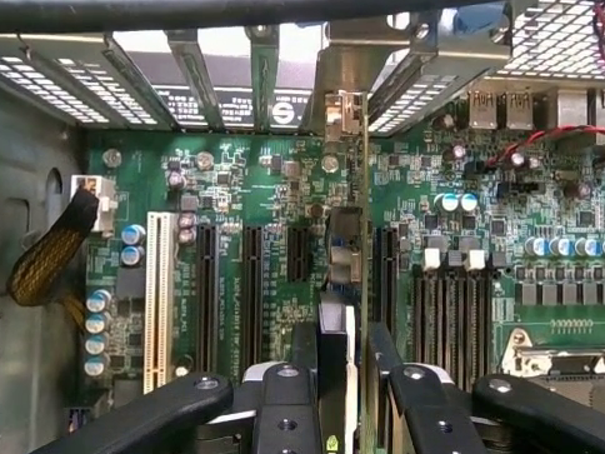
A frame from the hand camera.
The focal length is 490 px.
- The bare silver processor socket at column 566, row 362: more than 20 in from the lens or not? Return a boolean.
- false
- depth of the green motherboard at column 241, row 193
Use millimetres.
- 229 mm
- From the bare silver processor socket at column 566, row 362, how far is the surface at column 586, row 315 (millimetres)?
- 25 mm
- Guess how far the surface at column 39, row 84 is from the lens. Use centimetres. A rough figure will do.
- 15 cm
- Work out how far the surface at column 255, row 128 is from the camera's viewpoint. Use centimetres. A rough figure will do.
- 22 cm
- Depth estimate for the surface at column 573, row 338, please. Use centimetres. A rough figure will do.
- 24 cm
